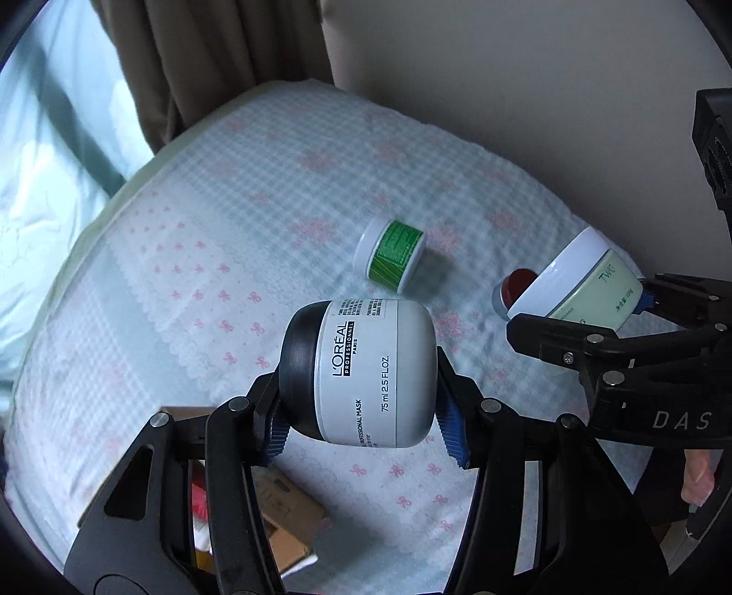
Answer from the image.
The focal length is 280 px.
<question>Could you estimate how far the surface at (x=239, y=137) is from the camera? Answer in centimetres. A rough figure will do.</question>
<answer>roughly 42 centimetres</answer>
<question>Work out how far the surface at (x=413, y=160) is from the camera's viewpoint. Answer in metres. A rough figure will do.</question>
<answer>roughly 0.39 metres</answer>
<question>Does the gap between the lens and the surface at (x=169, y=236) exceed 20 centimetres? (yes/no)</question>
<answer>yes</answer>
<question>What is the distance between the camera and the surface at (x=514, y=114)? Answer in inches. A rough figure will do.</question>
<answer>roughly 17 inches</answer>
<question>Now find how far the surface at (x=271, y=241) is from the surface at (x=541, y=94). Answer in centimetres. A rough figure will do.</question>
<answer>roughly 53 centimetres</answer>
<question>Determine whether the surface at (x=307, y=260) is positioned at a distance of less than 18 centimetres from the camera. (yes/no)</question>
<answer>no</answer>
